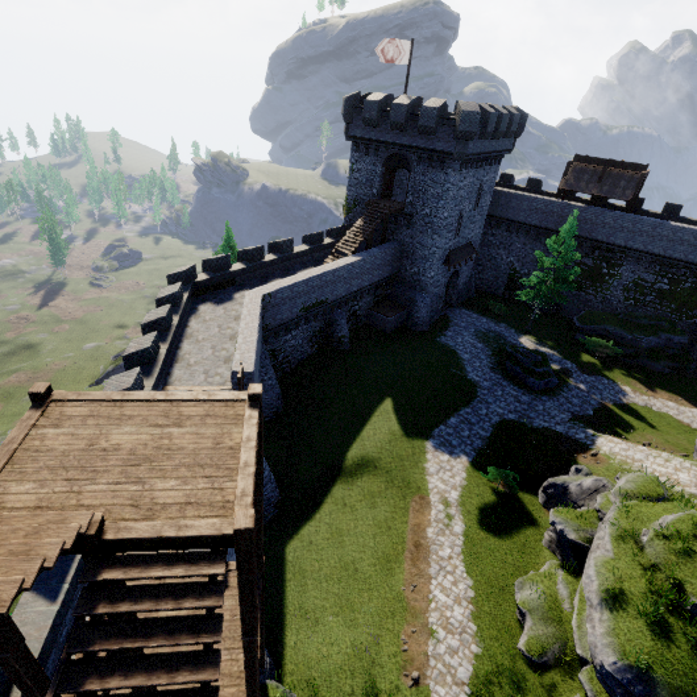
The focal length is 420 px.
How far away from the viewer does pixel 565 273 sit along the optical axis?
36.1 m

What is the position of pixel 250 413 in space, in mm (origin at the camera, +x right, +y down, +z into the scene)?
(-1836, 1214, 7776)

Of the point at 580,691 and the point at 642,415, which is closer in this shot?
the point at 580,691

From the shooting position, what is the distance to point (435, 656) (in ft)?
50.4

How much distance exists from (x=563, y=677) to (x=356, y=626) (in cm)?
765

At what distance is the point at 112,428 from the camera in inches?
280

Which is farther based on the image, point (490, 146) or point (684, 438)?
point (490, 146)

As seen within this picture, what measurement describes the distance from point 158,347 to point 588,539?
2035cm

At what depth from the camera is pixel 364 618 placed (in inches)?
678

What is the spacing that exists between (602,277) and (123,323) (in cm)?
7455

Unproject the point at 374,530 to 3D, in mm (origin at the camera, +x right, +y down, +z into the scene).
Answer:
(1302, 9230, 21076)

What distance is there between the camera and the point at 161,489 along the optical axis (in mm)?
6168

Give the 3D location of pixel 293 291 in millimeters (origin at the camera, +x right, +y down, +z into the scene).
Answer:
(-3652, -3655, 27480)

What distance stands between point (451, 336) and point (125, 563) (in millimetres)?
34483

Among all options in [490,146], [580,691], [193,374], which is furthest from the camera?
[490,146]

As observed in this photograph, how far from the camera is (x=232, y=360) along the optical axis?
20.8 metres

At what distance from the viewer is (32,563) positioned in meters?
4.11

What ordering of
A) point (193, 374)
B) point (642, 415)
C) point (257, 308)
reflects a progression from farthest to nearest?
1. point (642, 415)
2. point (257, 308)
3. point (193, 374)

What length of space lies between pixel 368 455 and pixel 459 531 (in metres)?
6.84

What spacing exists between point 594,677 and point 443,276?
3045 cm

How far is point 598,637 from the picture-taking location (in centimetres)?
1306

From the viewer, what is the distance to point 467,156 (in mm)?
32342
